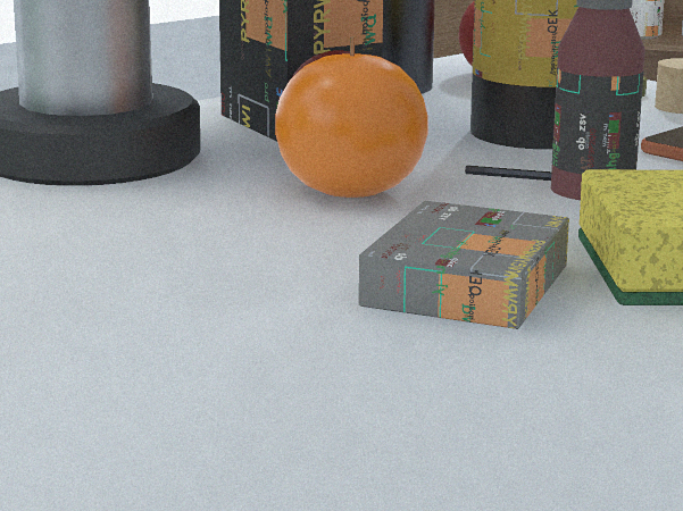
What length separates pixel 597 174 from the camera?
0.71 meters

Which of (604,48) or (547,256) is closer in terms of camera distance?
(547,256)

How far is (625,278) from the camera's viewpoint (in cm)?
63.4

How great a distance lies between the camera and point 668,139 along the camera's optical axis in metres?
0.90

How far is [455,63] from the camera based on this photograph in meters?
1.17

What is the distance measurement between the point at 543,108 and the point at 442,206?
0.731ft

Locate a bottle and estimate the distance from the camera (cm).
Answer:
(598,86), 77.2 cm

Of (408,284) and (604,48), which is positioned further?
(604,48)

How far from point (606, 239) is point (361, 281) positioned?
11.9 cm

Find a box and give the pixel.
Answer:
[465, 264]

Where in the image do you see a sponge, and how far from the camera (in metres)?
(671,239), 0.628 metres

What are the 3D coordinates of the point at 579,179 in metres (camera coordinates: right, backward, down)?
(0.131, -0.791, -0.042)

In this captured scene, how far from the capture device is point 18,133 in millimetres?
807

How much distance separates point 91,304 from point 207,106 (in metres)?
0.40

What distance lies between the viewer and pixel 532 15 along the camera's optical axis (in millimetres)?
876

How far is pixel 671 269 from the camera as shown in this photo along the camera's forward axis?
2.075ft

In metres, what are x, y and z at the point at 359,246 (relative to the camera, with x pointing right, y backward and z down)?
(0.009, -0.714, -0.004)

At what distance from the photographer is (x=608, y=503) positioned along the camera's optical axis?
466 mm

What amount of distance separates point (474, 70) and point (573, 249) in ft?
0.79
